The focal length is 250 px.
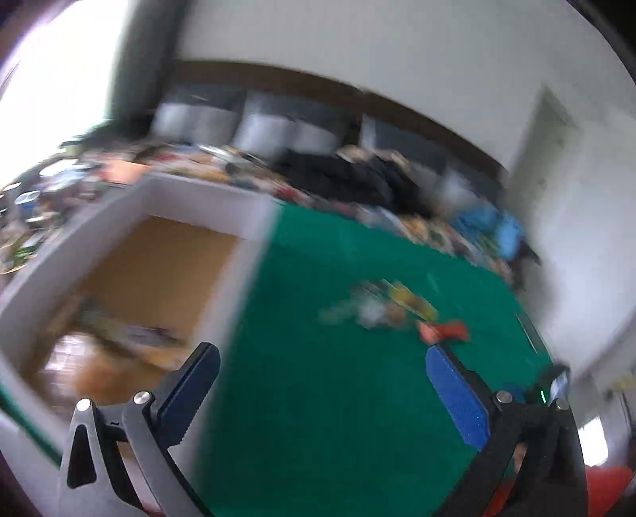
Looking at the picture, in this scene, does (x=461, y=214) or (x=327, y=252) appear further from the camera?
(x=461, y=214)

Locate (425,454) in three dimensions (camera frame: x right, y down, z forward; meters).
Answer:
(0.145, 0.250, 0.247)

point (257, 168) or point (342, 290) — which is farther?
point (257, 168)

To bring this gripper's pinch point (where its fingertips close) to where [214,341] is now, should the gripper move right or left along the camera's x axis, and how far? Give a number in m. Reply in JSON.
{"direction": "left", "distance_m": 0.094}

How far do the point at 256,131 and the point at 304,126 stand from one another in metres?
0.266

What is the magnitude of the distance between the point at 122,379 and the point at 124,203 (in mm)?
335

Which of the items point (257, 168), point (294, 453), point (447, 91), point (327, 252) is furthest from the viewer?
point (447, 91)

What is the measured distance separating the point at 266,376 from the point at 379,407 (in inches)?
6.33

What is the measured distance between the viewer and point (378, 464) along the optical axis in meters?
0.228

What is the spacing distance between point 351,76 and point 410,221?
1.008 metres

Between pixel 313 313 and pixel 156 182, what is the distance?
0.427 m

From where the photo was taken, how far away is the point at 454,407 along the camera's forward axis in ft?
0.242

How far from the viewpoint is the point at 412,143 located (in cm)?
126.3

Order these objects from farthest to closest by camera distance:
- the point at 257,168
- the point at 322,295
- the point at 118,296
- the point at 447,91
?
the point at 447,91, the point at 257,168, the point at 322,295, the point at 118,296

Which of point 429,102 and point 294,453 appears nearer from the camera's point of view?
point 294,453

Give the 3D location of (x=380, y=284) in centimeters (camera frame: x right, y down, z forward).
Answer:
(12.7, 2.4, 51.1)

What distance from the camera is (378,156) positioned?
1.091m

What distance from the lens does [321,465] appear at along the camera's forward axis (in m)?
0.215

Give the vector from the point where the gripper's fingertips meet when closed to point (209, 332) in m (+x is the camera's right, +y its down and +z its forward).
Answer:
(-0.102, 0.019, 0.073)

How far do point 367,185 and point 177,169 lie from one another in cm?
86.7

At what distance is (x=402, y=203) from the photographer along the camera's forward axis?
42.96 inches

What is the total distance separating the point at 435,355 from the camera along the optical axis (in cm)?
9.7

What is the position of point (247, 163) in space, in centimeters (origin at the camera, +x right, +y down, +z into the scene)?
(-35.5, -54.0, 107.5)

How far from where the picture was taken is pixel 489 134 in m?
1.311

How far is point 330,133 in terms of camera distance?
4.013ft

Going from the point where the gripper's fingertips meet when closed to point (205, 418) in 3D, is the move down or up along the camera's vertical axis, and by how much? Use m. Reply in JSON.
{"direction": "down", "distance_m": 0.129}

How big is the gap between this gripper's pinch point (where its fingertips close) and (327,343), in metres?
0.238
